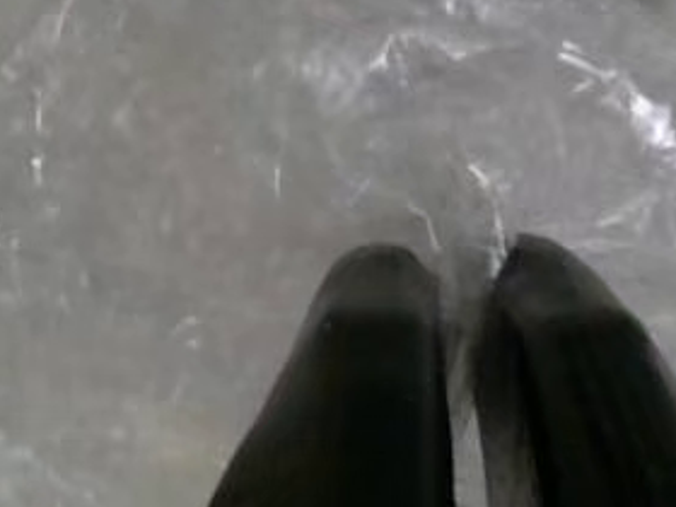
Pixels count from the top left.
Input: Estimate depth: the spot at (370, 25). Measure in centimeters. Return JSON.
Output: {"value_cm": 11.6}
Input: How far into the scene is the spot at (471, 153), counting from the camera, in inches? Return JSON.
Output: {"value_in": 4.3}
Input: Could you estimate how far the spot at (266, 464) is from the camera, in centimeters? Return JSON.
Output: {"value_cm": 6.6}
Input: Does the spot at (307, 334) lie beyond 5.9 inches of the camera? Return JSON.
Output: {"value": false}
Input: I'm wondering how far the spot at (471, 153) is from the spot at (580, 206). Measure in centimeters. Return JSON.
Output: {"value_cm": 1.6}
